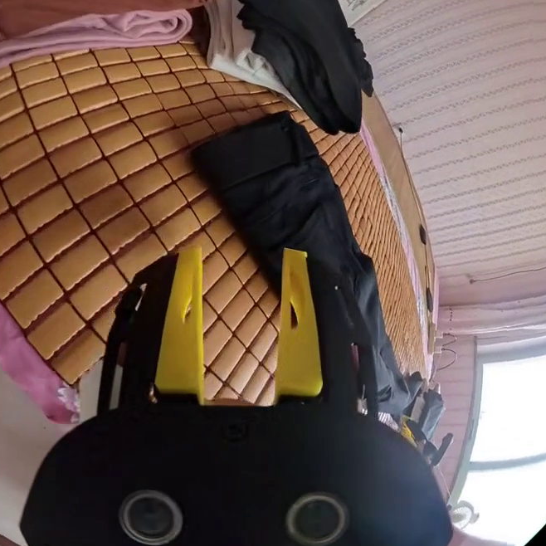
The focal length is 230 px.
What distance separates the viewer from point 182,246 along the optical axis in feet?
0.590

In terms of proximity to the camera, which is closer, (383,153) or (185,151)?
(185,151)

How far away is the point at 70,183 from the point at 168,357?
5.76 inches

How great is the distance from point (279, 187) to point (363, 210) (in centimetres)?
36.3

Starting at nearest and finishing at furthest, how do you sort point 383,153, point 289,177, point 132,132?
point 132,132 → point 289,177 → point 383,153

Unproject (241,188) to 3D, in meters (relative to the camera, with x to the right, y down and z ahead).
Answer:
(-0.028, -0.076, 0.202)

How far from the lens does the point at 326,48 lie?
0.657 ft

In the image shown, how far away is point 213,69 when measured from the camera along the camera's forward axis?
21.9cm

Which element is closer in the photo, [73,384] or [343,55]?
[73,384]

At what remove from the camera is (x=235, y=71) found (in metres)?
0.227

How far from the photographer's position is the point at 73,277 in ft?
0.381

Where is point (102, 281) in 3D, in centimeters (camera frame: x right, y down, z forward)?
(-11.4, 0.9, 13.1)

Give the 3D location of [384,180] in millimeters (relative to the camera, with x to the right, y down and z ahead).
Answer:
(428, -333, 786)

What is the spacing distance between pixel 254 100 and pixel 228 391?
1.172 ft

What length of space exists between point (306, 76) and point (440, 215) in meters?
1.944

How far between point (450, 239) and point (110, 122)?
2274 millimetres

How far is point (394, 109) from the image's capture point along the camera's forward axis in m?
1.305

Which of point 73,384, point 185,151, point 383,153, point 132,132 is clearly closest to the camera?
point 73,384

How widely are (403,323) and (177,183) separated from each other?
80.9 centimetres

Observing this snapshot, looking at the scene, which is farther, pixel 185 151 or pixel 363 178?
pixel 363 178

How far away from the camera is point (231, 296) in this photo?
21.2 centimetres

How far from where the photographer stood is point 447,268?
1.844m

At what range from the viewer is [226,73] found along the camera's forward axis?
23.0 centimetres
